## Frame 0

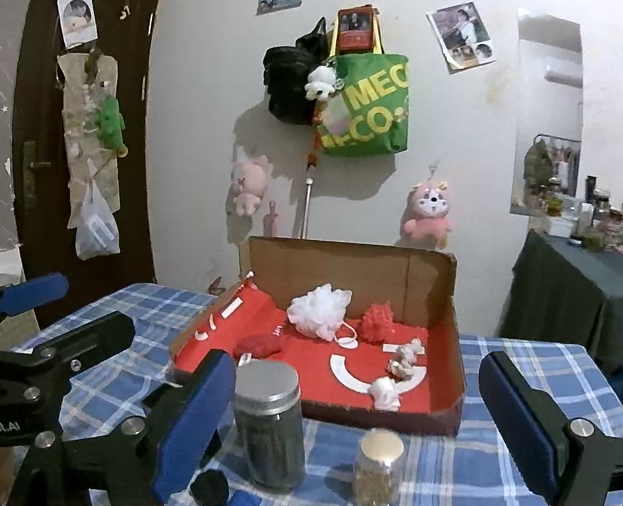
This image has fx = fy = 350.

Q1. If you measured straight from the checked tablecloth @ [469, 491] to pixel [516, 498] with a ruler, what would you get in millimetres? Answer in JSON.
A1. {"result_mm": 50}

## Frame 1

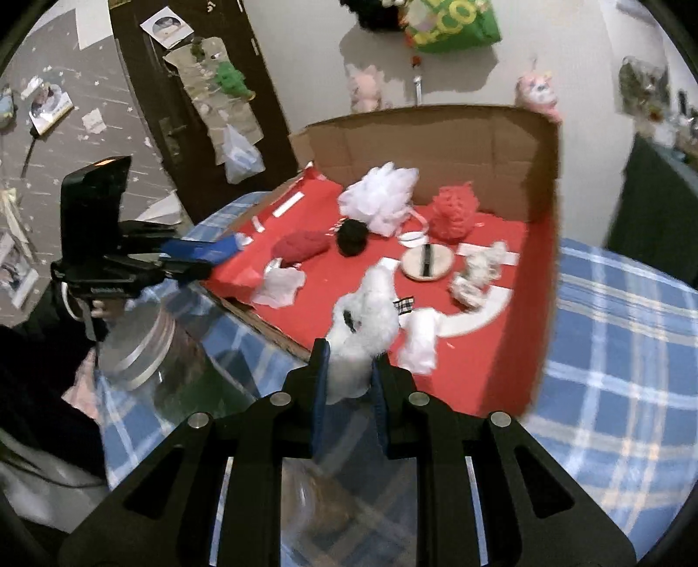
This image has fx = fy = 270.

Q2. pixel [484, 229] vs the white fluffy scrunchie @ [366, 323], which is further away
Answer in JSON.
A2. {"result": "pixel [484, 229]"}

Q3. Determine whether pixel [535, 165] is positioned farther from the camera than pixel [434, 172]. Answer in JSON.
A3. {"result": false}

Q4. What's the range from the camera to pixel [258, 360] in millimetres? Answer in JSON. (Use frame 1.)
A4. {"result_mm": 229}

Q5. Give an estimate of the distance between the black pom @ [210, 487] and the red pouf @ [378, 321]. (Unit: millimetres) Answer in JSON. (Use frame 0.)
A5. {"result_mm": 343}

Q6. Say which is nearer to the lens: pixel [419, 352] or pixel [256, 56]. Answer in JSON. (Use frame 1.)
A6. {"result": "pixel [419, 352]"}

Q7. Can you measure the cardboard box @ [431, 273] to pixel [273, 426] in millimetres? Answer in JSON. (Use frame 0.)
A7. {"result_mm": 388}

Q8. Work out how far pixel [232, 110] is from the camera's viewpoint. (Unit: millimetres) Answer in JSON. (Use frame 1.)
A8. {"result_mm": 1160}

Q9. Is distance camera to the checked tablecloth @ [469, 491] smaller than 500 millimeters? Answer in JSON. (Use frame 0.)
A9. {"result": true}

